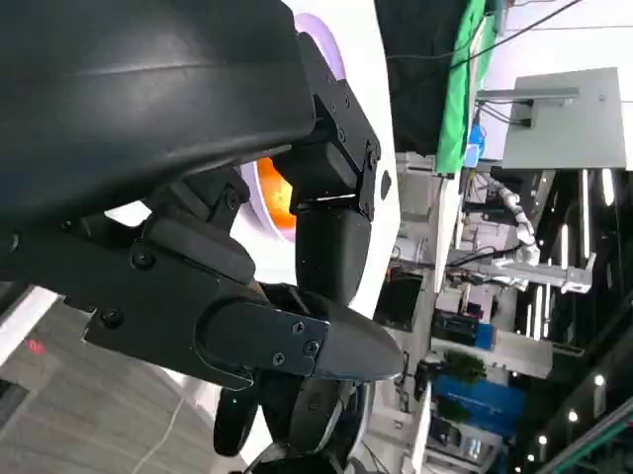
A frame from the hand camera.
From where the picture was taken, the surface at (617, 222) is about 14.5 feet away.
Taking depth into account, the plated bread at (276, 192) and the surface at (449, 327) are 18.3 feet apart.
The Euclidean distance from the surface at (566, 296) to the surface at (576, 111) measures 14.2 feet.
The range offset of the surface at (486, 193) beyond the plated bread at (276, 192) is 7.0 feet.
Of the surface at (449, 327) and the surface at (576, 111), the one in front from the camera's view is the surface at (576, 111).
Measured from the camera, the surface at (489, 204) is 8.6 feet away.
